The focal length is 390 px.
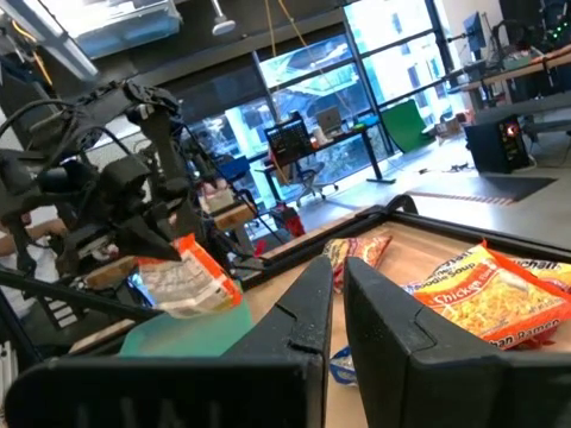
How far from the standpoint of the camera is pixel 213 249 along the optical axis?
75.4cm

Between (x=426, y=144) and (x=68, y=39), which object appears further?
(x=426, y=144)

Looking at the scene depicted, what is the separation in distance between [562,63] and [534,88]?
0.579 metres

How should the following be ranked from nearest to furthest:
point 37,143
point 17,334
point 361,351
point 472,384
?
1. point 472,384
2. point 361,351
3. point 37,143
4. point 17,334

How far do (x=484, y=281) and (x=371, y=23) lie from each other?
4.693m

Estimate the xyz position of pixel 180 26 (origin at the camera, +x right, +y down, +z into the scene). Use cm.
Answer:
(-111.1, -198.7, 415.6)

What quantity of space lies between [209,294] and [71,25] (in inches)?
155.20

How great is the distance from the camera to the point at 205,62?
4228mm

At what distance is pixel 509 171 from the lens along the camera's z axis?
3.009 metres

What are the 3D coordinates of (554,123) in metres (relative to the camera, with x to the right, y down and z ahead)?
(2.104, -0.711, 2.869)

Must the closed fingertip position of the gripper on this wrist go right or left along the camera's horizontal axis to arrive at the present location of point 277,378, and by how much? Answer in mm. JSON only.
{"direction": "left", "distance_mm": 18}

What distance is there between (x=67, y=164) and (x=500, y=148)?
3249mm

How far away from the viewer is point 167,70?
4.188m

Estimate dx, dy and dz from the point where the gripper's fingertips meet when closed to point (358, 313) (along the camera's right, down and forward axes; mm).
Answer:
(-1, 4, -22)

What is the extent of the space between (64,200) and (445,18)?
16.195 ft

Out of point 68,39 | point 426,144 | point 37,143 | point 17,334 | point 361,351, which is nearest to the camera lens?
point 361,351

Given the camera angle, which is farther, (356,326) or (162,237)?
(162,237)

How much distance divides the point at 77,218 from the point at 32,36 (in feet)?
11.225

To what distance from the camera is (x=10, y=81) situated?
195.1 centimetres

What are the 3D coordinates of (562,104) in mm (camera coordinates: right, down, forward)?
(2006, -799, 2660)

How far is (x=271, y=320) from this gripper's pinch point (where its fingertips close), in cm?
4.5

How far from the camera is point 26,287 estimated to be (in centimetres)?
70.6

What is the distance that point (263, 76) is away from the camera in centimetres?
432.6

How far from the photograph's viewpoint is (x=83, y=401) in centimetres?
3.4

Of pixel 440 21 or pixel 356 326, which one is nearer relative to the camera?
pixel 356 326

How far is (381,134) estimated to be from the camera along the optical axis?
154.27 inches

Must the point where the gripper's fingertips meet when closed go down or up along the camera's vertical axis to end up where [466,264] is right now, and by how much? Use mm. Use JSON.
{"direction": "down", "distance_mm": 35}
